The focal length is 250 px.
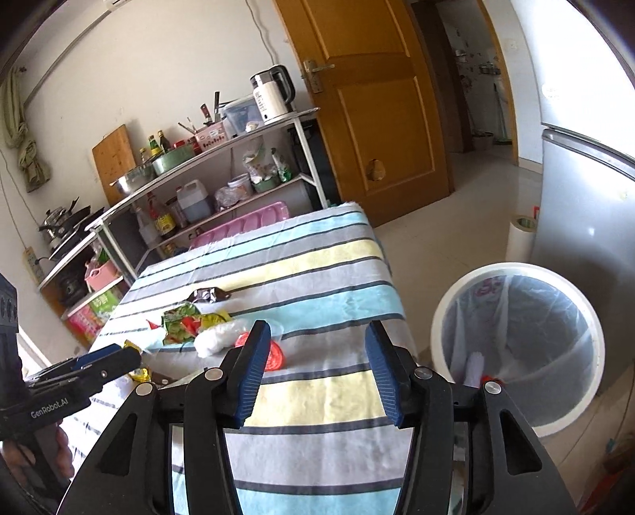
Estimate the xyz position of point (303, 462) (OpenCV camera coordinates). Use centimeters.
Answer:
(-1.0, 14.9, 13.1)

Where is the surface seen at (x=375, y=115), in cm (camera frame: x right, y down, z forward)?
(29.7, -74.0, 108.8)

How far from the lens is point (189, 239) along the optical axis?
51.12 inches

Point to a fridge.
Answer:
(580,214)

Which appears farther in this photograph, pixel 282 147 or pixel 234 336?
pixel 282 147

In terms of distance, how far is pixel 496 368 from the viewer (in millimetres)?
330

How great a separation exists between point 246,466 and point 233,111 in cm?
128.1

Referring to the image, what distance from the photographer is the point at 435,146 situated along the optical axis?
1269 mm

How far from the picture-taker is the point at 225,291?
1.113 feet

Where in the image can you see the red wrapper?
(274, 355)

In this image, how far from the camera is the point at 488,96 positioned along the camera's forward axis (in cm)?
211.8

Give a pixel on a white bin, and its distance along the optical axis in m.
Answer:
(441,337), 0.232 m

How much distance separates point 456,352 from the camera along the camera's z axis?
29.2 centimetres

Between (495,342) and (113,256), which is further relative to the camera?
(113,256)

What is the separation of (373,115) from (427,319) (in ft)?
3.297

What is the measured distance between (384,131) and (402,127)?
0.412 feet

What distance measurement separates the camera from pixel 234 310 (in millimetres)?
308

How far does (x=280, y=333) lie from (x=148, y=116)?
1508mm

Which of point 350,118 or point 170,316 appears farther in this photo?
point 350,118

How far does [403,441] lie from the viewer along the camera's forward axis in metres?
0.126
